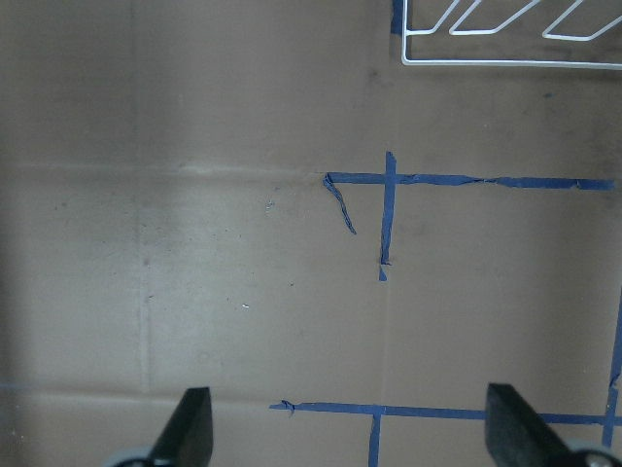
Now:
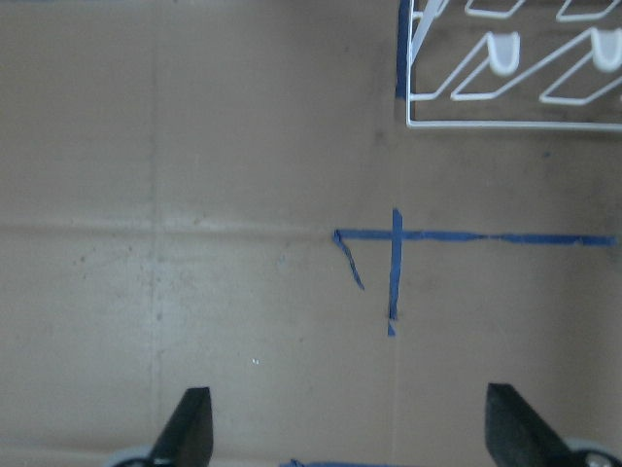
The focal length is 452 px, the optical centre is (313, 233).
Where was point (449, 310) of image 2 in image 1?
[441, 256]
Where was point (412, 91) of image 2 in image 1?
[408, 27]
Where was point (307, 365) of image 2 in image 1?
[297, 310]
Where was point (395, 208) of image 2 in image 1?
[388, 151]
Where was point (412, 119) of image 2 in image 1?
[408, 56]
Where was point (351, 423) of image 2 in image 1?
[341, 367]
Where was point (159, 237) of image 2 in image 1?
[144, 181]
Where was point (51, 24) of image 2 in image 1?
out of view
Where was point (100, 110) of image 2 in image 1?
[76, 44]
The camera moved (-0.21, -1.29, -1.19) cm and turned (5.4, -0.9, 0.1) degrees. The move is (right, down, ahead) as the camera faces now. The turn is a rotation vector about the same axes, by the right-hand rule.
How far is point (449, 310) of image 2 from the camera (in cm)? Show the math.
Match in image 1: (441, 256)
Lens distortion: small
With the camera's turn undone = (441, 256) rotated by (-5.4, 0.9, -0.1) degrees = (450, 299)
Disparity in y = 299 - 310 = -11 px
Pixels from centre = 299 - 233 = 66 px
Depth = (focal length * move down - pixels from centre * move ahead) / disparity = (452 * (-1.29) - 66 * (-1.19)) / (-11) = (-583.08 - (-78.54)) / (-11) = -504.54 / (-11) = 45.9 cm
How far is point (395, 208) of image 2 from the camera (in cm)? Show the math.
Match in image 1: (388, 151)
Lens distortion: small
With the camera's turn undone = (388, 151) rotated by (-5.4, 0.9, -0.1) degrees = (394, 194)
Disparity in y = 194 - 208 = -14 px
Pixels from centre = 194 - 233 = -39 px
Depth = (focal length * move down - pixels from centre * move ahead) / disparity = (452 * (-1.29) - (-39) * (-1.19)) / (-14) = (-583.08 - 46.41) / (-14) = -629.49 / (-14) = 45.0 cm
